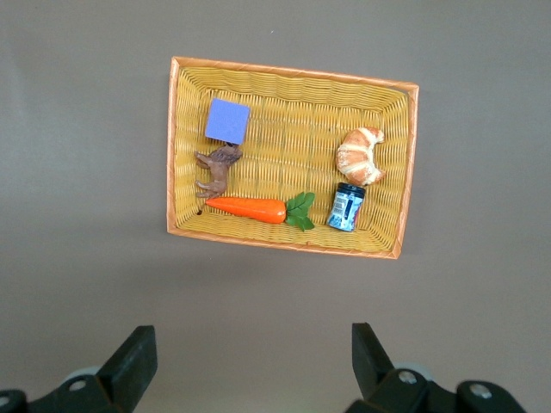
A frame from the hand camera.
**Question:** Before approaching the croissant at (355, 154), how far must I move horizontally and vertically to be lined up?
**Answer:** right 14.3 centimeters; up 10.2 centimeters

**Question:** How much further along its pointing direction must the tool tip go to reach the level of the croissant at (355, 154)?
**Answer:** around 39.9 centimeters

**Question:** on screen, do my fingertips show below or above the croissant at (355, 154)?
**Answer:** below

